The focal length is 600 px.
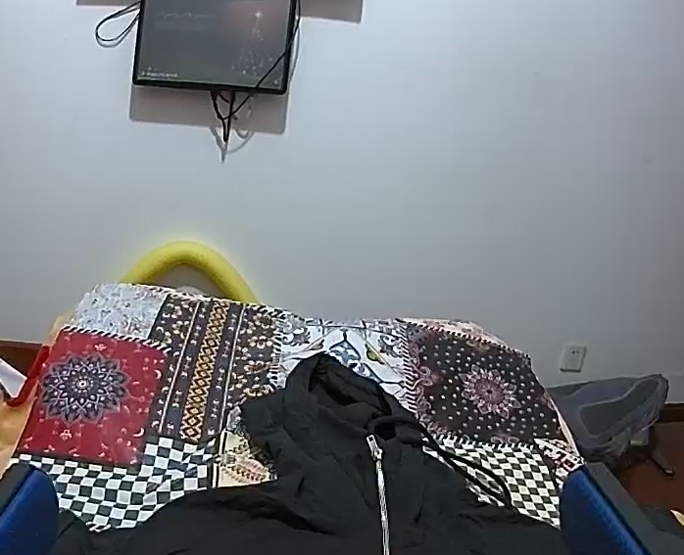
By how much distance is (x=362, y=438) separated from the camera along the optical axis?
2.084 ft

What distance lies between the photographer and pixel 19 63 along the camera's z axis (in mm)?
1375

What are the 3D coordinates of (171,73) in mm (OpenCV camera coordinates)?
(-415, -509, 1396)

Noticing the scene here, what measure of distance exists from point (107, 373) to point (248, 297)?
0.939 m

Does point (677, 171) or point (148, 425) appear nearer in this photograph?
point (148, 425)

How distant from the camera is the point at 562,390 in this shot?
5.733ft

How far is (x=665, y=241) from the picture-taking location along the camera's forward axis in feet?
6.072

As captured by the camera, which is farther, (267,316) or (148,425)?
(267,316)

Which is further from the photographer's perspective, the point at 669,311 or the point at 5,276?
the point at 669,311

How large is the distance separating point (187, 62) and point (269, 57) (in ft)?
0.672

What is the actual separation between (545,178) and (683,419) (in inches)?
46.23

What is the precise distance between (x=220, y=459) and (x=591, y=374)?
1668mm

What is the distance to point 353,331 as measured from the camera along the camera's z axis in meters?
0.923

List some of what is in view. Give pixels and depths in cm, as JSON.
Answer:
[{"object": "patchwork cover", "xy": [151, 403], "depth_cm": 69.6}]

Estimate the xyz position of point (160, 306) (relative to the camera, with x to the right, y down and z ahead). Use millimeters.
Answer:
(-268, 43, 865)

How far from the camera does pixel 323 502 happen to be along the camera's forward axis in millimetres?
531

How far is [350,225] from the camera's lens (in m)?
1.664

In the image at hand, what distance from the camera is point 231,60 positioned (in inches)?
55.59
